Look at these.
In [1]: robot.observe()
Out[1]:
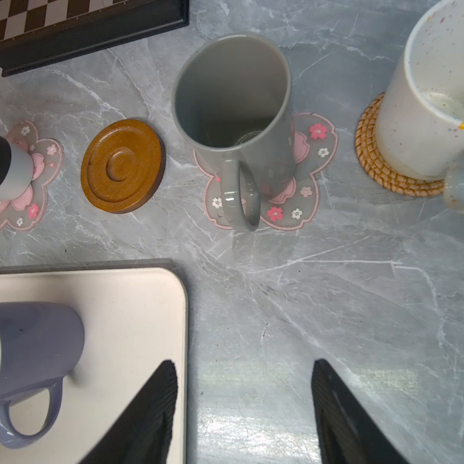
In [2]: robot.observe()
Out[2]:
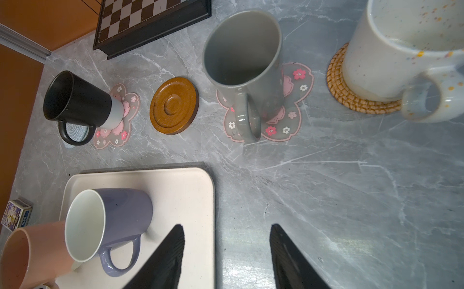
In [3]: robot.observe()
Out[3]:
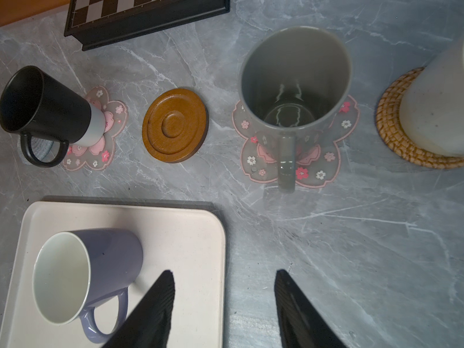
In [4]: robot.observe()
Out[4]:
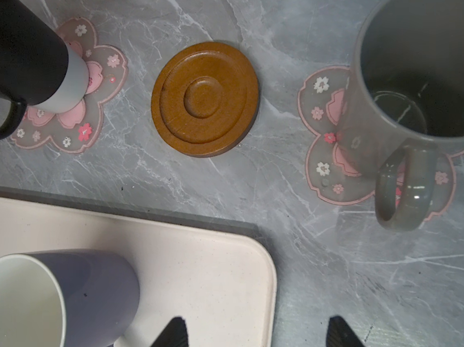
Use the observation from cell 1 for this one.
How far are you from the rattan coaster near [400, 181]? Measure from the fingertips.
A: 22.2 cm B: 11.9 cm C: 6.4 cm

A: 22.2 cm

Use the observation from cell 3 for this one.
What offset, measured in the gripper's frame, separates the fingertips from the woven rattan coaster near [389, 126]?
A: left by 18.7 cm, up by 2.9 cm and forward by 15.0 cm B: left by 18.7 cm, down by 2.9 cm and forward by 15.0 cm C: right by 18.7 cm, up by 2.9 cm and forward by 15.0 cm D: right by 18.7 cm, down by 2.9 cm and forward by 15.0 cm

C: right by 18.7 cm, up by 2.9 cm and forward by 15.0 cm

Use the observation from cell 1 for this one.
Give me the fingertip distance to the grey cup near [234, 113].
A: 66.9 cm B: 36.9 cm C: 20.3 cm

C: 20.3 cm

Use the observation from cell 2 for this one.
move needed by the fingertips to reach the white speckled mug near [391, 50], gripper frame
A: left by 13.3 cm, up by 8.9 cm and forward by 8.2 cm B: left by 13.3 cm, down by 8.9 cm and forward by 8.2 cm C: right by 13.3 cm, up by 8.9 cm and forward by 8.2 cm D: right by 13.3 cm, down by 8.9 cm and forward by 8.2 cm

C: right by 13.3 cm, up by 8.9 cm and forward by 8.2 cm

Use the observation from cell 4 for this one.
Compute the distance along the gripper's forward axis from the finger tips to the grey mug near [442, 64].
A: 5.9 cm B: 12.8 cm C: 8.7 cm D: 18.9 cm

B: 12.8 cm

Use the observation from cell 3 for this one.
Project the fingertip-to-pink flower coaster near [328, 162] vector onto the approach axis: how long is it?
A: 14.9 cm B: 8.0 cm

A: 14.9 cm

